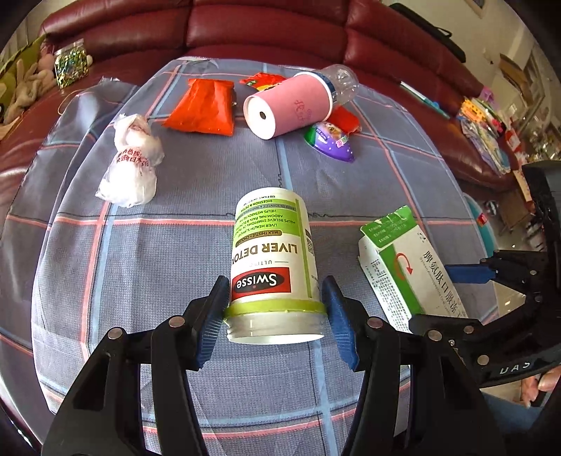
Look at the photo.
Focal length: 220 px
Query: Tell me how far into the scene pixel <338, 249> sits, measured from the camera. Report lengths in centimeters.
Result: 17.7 centimeters
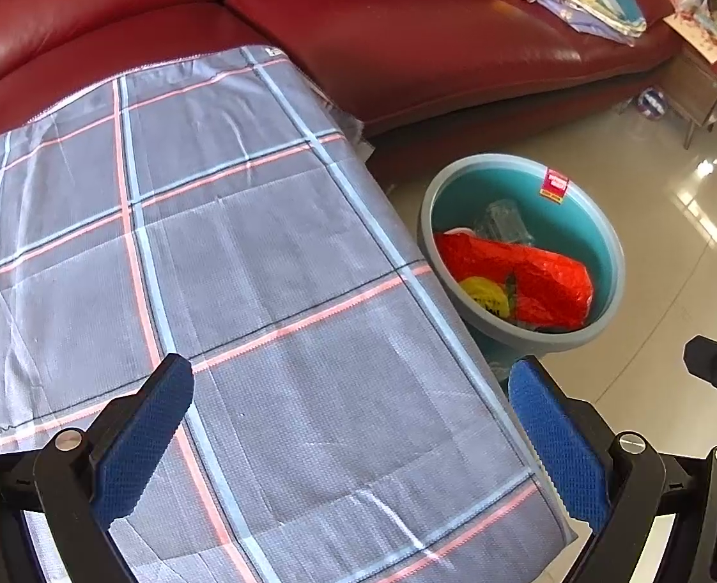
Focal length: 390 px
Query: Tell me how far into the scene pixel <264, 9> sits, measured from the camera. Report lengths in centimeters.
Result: 64.3 centimeters
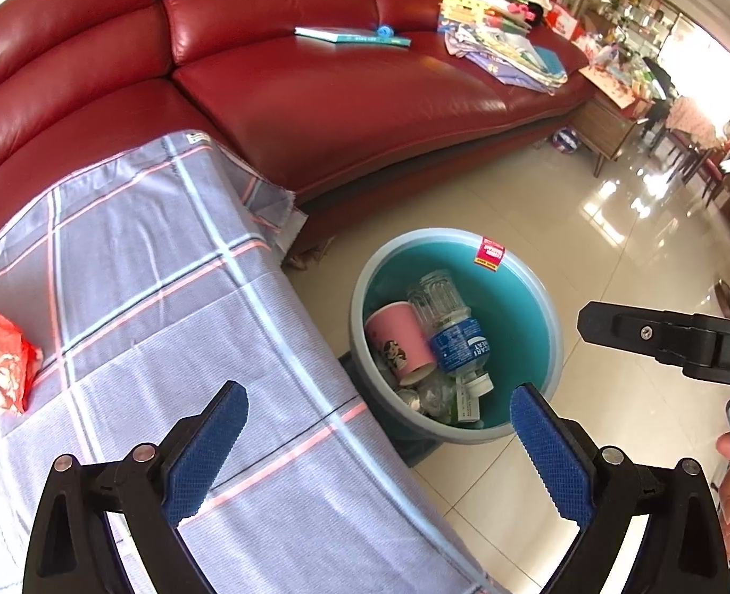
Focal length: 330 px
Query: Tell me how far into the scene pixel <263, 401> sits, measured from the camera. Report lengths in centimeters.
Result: 18.9 centimeters
